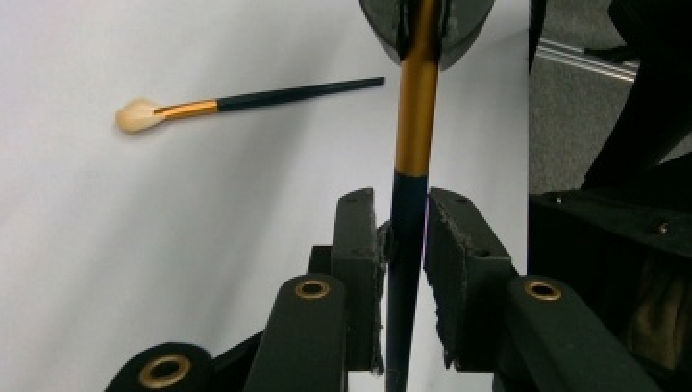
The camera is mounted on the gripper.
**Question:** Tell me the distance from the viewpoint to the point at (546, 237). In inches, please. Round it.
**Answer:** 14

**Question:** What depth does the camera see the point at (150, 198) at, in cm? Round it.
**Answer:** 22

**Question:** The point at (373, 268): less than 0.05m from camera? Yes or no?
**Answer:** no

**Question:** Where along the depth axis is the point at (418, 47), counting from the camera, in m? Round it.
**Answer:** 0.08

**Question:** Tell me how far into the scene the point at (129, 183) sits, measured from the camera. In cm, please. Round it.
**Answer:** 23

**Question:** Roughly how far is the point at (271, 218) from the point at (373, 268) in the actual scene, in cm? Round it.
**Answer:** 15

